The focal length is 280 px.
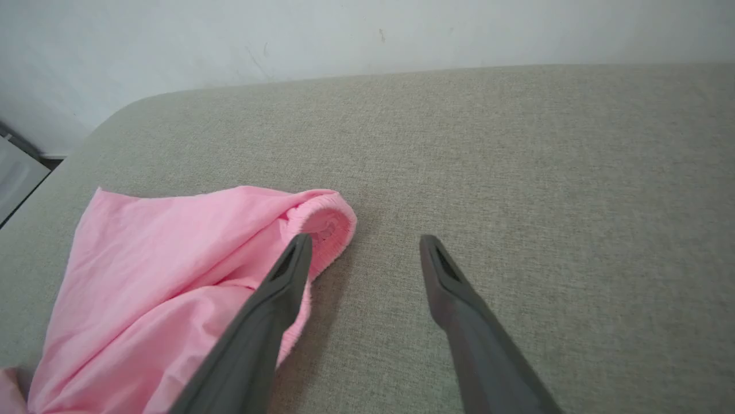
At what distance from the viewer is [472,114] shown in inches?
10.41

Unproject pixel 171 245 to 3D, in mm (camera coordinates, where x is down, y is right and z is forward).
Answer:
(29, -139, 201)

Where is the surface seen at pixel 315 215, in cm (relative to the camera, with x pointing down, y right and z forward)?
(0.7, -3.0, 17.0)

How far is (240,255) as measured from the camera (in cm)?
17.9

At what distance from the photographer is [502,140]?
0.235 metres

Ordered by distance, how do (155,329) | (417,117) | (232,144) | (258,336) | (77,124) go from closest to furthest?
1. (258,336)
2. (155,329)
3. (417,117)
4. (232,144)
5. (77,124)

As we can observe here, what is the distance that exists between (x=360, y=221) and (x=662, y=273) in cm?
18.4

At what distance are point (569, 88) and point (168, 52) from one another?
725 millimetres

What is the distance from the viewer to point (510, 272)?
6.67 inches

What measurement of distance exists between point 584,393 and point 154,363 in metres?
0.225

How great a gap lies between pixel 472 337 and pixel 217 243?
15.9cm

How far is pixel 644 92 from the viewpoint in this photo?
0.802ft

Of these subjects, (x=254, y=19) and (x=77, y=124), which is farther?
(x=77, y=124)

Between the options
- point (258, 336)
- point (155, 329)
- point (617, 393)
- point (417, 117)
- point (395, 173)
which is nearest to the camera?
point (258, 336)

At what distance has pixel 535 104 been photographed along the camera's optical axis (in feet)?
0.844

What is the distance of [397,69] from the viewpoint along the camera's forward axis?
1.585 feet

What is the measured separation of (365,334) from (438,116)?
0.204 metres

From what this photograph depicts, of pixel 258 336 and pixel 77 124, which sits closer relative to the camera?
pixel 258 336

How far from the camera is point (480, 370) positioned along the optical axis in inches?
2.51

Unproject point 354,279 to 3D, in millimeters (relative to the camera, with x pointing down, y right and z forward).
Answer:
(49, -8, 188)

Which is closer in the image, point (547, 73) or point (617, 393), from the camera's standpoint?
point (617, 393)

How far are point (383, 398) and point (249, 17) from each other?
574 mm

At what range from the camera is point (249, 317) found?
0.071 m
